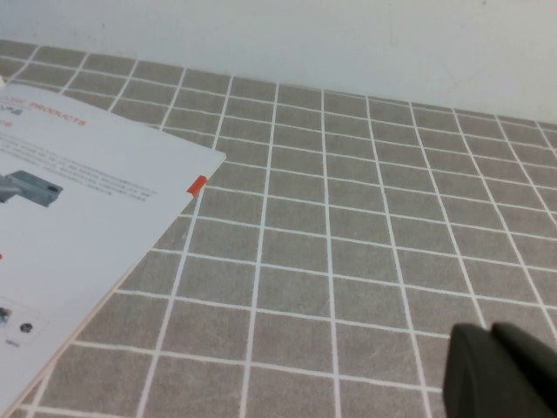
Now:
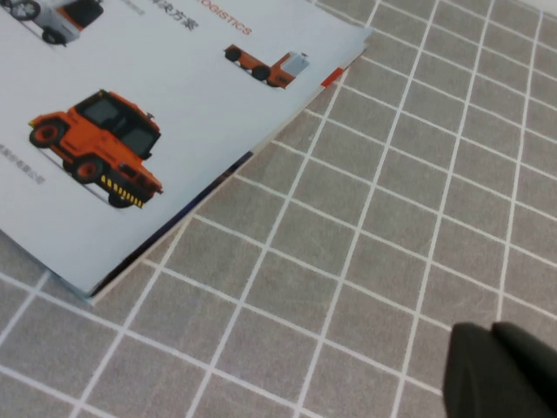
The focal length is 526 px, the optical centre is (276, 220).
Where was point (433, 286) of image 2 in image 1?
[344, 343]
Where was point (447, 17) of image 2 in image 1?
[288, 116]
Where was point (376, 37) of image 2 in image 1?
[227, 143]
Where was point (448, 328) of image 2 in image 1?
[371, 381]
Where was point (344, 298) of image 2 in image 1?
[255, 381]
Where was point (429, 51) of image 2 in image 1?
[279, 145]
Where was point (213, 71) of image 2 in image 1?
[68, 200]
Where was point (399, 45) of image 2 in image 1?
[250, 145]
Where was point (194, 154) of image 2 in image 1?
[58, 280]
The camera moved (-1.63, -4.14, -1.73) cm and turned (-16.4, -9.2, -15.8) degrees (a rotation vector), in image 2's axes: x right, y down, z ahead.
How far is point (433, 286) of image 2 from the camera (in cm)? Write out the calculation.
Match in image 1: (344, 343)
Lens distortion: small
Without the rotation = (344, 343) rotated by (16.4, 9.2, 15.8) degrees = (413, 219)
Shift in y = 219 - 286 = -67 px
Pixels from centre = 219 - 220 = -1 px
Depth = (focal length * move down - pixels from centre * move ahead) / shift = (526 * (-4.14) - (-1) * (-1.73)) / (-67) = (-2177.64 - 1.73) / (-67) = -2179.37 / (-67) = 32.5 cm
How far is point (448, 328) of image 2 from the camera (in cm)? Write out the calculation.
Match in image 1: (371, 381)
Lens distortion: small
Without the rotation = (371, 381) rotated by (16.4, 9.2, 15.8) degrees = (427, 261)
Shift in y = 261 - 328 = -67 px
Pixels from centre = 261 - 220 = 41 px
Depth = (focal length * move down - pixels from centre * move ahead) / shift = (526 * (-4.14) - 41 * (-1.73)) / (-67) = (-2177.64 - (-70.93)) / (-67) = -2106.71 / (-67) = 31.4 cm
